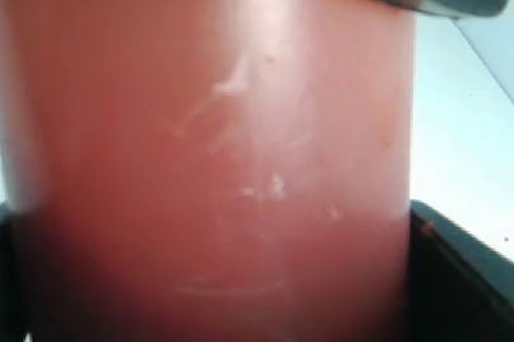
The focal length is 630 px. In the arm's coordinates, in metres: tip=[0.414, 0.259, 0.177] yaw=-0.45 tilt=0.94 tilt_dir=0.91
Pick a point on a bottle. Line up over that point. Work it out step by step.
Bottle: at (203, 181)
Spot straight below the gripper: (209, 280)
Gap right in the picture ≈ -0.016 m
Gap up in the picture ≈ -0.002 m
Picture right, in the arm's axes = (cos(yaw), sin(yaw)) = (cos(-0.45), sin(-0.45)) = (0.900, -0.435)
Picture up, in the arm's axes = (-sin(yaw), cos(yaw)) = (0.435, 0.900)
Move = gap right × picture right + gap up × picture up = -0.016 × (0.900, -0.435) + (-0.002) × (0.435, 0.900) = (-0.015, 0.005) m
Target = tip + move = (0.414, 0.259) + (-0.015, 0.005) = (0.399, 0.264) m
Length of the move = √((-0.015)² + 0.005²) = 0.016 m
Lined up before the move (within 0.02 m)? 0.016 < 0.02, so yes
